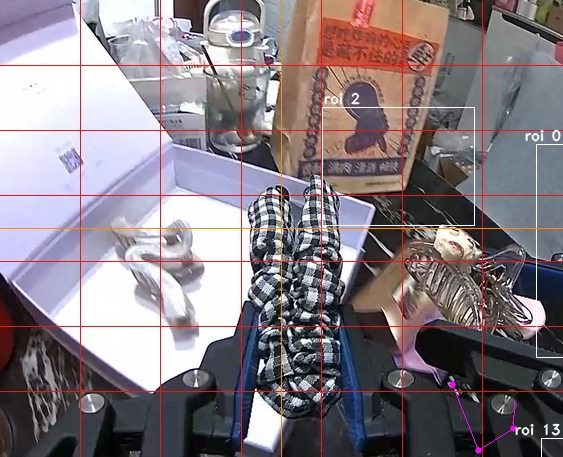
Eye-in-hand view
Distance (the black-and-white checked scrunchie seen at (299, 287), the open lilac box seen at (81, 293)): 243 millimetres.
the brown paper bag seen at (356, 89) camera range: 318 millimetres.
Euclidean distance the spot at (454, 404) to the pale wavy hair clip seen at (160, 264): 241 millimetres.
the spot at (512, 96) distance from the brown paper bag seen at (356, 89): 1469 millimetres.
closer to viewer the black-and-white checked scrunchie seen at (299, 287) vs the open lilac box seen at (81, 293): The black-and-white checked scrunchie.
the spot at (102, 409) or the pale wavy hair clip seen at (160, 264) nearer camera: The spot at (102, 409).
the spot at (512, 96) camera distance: 1279 millimetres.
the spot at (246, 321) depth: 106 millimetres.
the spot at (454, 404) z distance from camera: 71 millimetres.
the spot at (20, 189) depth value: 223 millimetres.
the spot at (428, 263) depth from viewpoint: 125 millimetres.
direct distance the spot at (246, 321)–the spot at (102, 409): 53 millimetres.
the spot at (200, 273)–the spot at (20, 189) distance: 176 millimetres.
